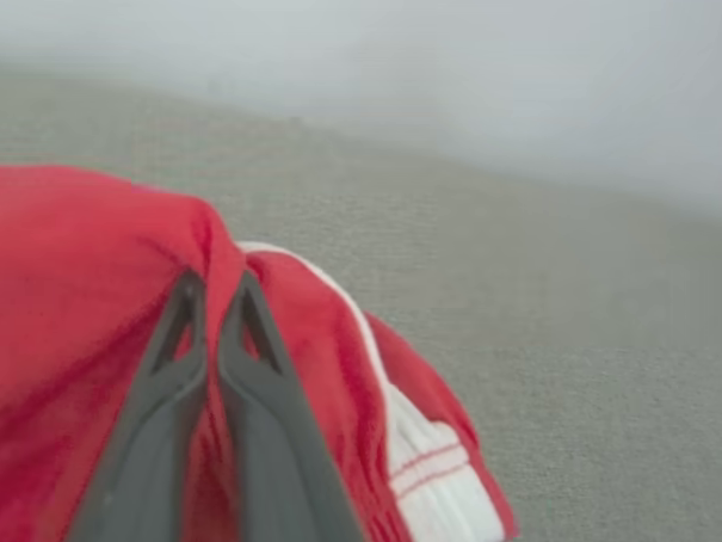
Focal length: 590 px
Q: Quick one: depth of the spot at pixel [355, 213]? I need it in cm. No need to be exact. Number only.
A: 39
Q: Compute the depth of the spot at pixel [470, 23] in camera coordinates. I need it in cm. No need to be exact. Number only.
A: 49
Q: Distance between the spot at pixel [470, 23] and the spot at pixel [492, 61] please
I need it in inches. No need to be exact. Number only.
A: 2
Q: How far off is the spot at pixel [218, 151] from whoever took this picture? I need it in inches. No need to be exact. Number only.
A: 14
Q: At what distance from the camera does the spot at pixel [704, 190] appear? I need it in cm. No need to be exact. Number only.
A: 71
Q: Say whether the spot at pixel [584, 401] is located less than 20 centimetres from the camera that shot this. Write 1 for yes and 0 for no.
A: 0
